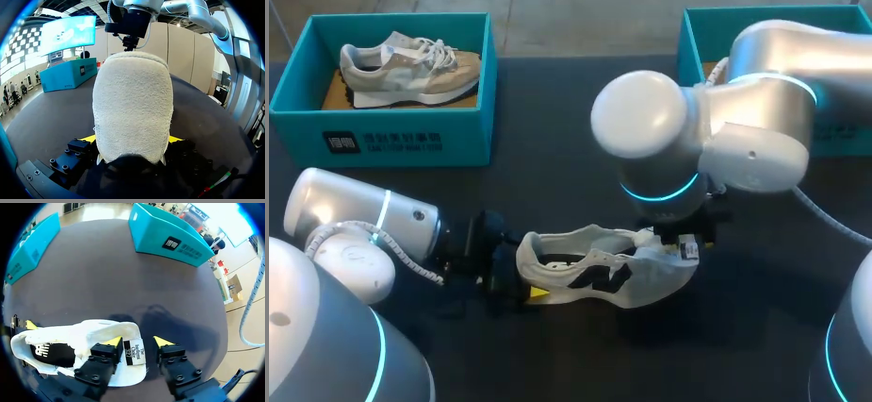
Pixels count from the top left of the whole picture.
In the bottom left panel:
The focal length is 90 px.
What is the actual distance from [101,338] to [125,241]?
31.4 cm

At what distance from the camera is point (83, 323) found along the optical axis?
15.2 centimetres

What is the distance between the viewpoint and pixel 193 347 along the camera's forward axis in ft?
0.749

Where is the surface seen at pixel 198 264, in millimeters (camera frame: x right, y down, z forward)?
(319, -211, 346)

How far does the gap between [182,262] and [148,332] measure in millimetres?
328

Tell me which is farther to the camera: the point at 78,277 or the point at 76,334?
the point at 78,277

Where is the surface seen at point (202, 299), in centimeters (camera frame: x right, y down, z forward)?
(27.6, -2.4, 30.4)

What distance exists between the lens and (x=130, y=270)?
0.746ft

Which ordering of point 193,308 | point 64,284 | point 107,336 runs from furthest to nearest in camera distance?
point 193,308, point 64,284, point 107,336

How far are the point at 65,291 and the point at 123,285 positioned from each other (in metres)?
0.155

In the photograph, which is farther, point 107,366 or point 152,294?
point 152,294

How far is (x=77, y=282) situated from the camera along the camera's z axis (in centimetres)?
17.5

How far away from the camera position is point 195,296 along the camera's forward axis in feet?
0.950

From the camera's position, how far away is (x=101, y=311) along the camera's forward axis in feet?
0.589

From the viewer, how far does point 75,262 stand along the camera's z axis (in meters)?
0.183

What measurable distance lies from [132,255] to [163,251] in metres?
0.112

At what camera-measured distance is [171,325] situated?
0.730 feet
